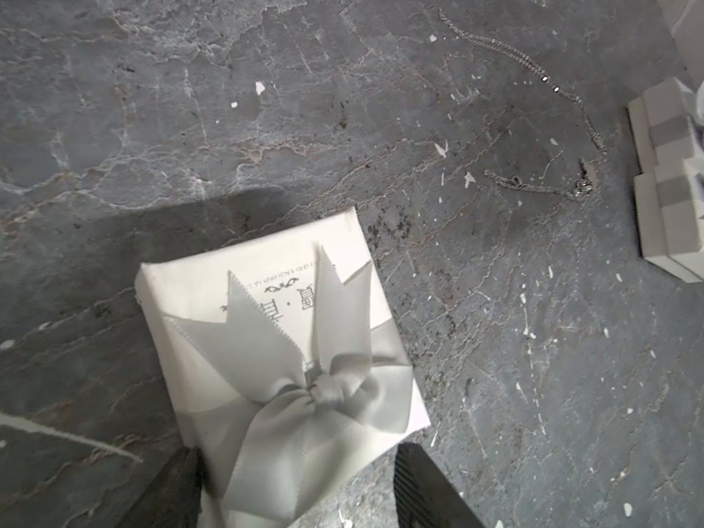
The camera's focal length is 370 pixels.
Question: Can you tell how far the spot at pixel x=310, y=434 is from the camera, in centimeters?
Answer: Its depth is about 10.0 centimeters.

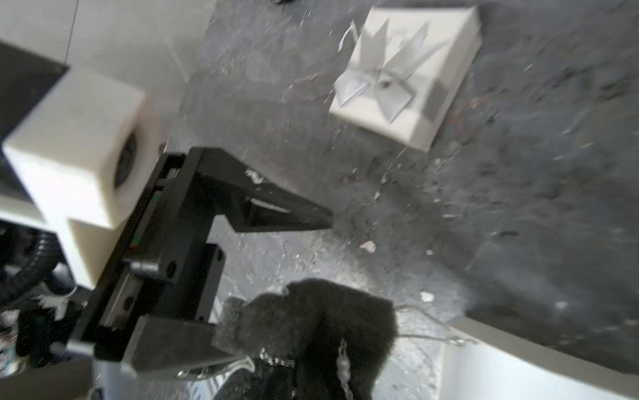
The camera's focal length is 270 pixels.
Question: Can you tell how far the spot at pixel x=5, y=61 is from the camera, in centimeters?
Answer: Its depth is about 6.1 centimeters.

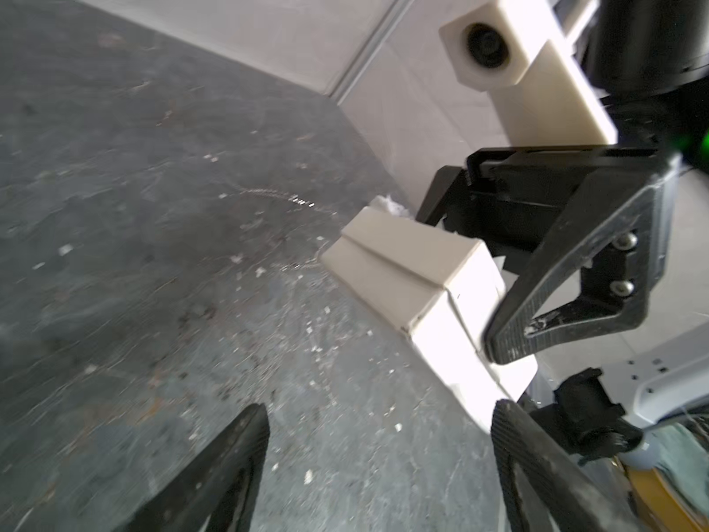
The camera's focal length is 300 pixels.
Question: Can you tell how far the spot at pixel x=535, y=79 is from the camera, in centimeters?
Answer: Its depth is about 11.9 centimeters.

